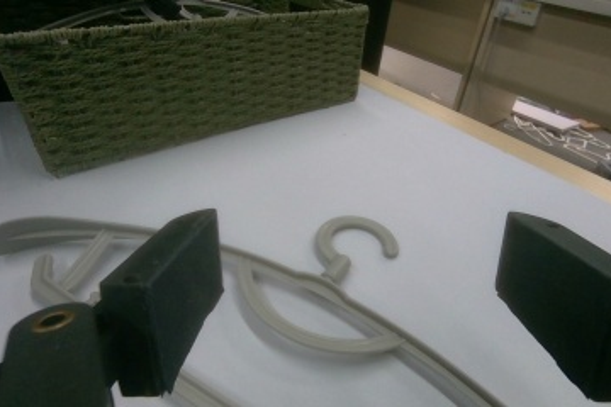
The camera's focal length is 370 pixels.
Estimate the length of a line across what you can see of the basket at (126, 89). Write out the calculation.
True size ≈ 37.7 cm
Opposite edges: (11, 88), (357, 88)
Size in pixels = 357 − 11 = 346 px
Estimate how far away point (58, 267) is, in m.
0.251
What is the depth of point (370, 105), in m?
0.517
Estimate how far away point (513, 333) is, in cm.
23.8
